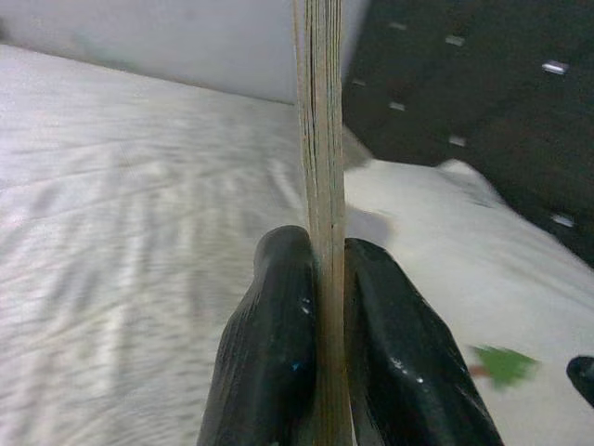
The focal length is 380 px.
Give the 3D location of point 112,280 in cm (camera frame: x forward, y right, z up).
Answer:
(45.1, -22.8, -7.0)

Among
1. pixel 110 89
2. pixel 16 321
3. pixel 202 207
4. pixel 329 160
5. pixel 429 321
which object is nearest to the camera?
pixel 429 321

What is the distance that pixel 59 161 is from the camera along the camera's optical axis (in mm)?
646

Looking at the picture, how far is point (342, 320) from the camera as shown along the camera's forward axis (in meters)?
0.087

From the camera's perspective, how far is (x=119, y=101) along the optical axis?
950 millimetres

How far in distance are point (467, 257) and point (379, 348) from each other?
15.75 inches

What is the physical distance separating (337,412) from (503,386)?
0.304 metres

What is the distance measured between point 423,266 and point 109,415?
343mm

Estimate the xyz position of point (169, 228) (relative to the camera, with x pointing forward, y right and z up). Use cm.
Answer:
(57.0, -20.1, -0.9)

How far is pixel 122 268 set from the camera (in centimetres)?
47.4

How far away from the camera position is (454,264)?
1.374 feet

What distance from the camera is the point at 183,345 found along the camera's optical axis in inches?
15.89

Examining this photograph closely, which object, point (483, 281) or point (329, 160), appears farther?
point (483, 281)

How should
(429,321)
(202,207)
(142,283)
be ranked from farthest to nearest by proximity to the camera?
(202,207) > (142,283) > (429,321)

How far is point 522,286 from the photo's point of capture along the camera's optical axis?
0.386 metres

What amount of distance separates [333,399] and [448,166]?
72.0cm

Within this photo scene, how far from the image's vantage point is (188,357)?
39.2cm

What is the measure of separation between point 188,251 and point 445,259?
1.122 ft

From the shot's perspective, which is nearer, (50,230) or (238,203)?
(50,230)

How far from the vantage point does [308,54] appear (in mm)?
90

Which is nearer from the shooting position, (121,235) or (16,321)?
(16,321)

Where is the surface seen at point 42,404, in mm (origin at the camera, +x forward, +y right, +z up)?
(317, -219, -154)

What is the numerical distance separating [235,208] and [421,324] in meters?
0.625
